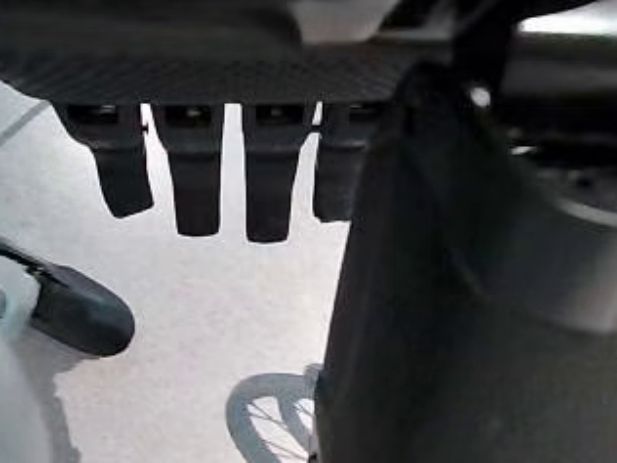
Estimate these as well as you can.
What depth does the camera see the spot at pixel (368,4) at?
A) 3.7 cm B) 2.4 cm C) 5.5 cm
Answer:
C)
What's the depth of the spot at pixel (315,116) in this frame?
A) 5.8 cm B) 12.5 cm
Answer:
B)
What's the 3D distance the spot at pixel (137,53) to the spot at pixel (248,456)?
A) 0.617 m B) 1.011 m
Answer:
A)
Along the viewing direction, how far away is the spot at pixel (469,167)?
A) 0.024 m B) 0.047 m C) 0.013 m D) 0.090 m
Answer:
B)
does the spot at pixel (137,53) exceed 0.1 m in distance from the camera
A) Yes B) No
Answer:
B)
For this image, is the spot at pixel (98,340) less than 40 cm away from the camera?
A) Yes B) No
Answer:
B)
